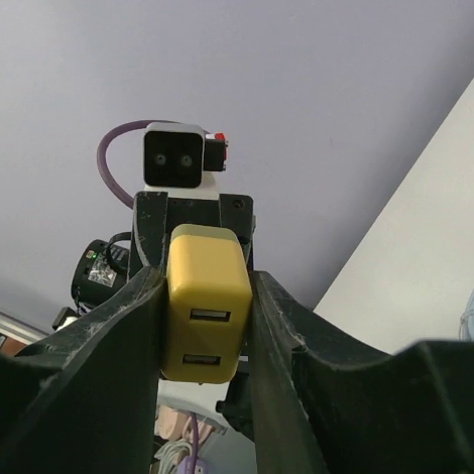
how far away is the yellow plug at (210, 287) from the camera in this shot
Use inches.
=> 4.7
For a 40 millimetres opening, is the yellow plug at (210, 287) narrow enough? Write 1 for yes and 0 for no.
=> 1
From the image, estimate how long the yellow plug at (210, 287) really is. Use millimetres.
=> 55
